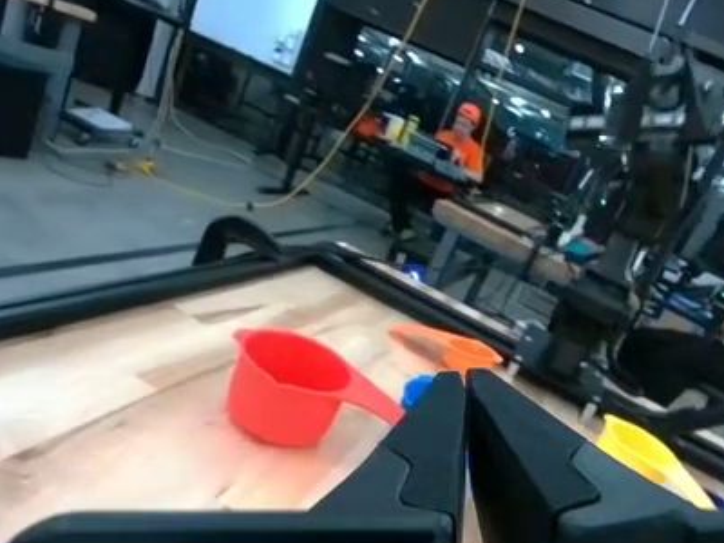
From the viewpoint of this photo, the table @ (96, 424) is 14.6 inches away.
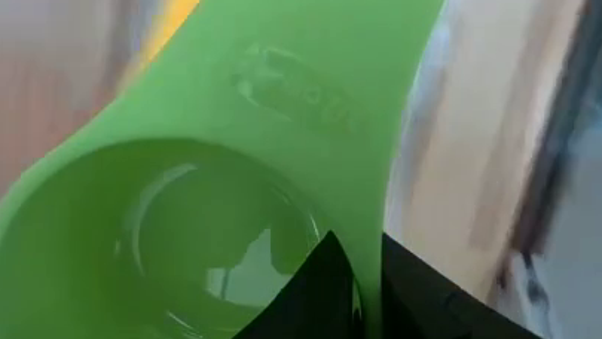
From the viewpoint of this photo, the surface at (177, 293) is 5.2 inches away.
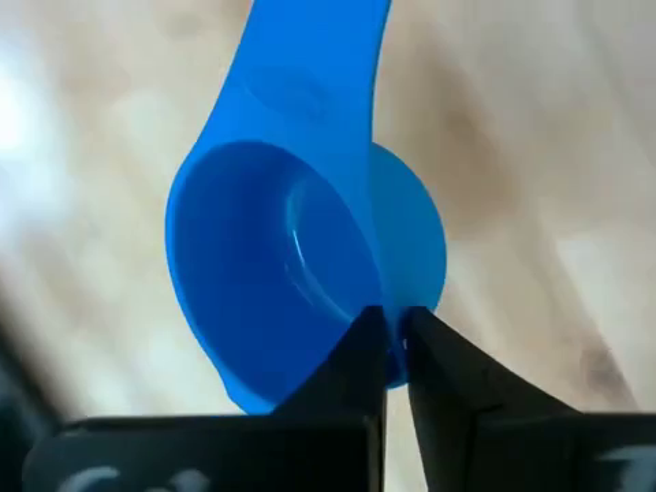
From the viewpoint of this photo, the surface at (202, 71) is 9.4 inches away.
